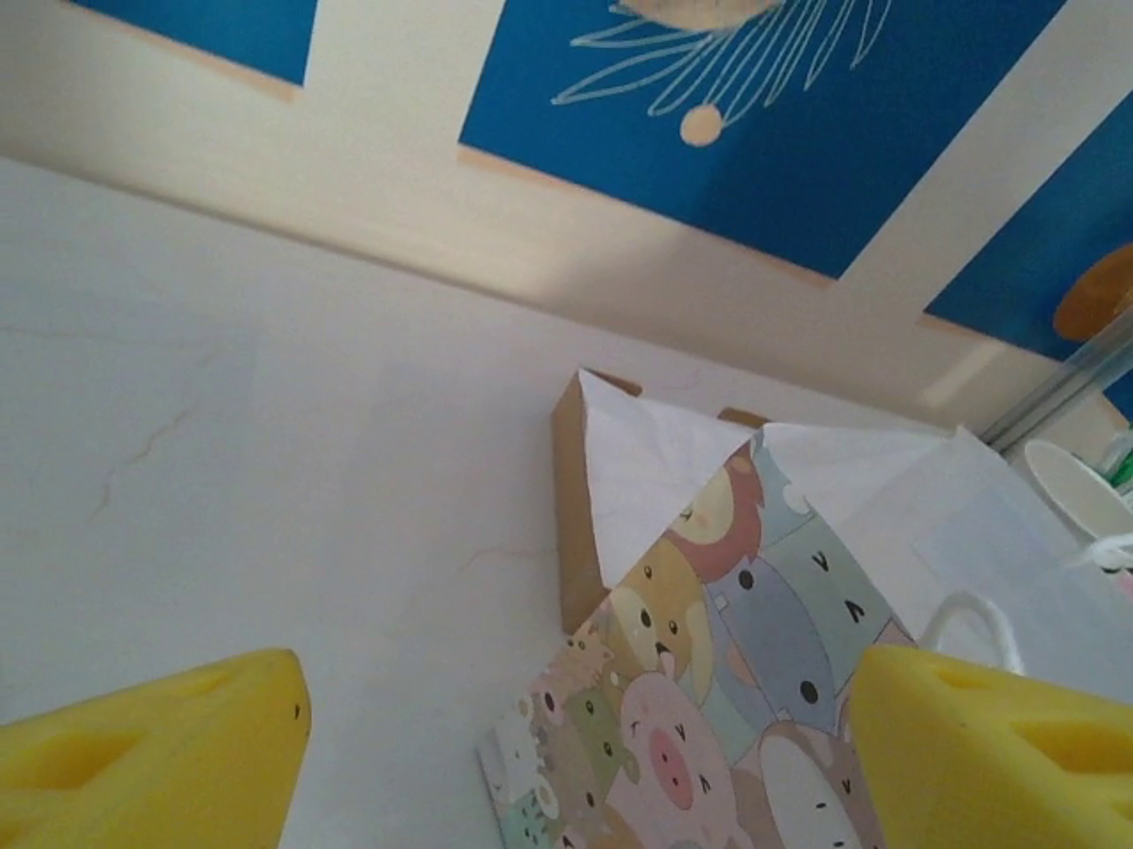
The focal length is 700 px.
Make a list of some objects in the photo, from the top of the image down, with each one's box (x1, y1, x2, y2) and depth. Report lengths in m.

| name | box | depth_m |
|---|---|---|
| brown cardboard box | [552, 370, 768, 635] | 0.440 |
| cartoon animal paper bag | [478, 433, 912, 849] | 0.227 |
| white cup | [1014, 439, 1133, 543] | 0.446 |

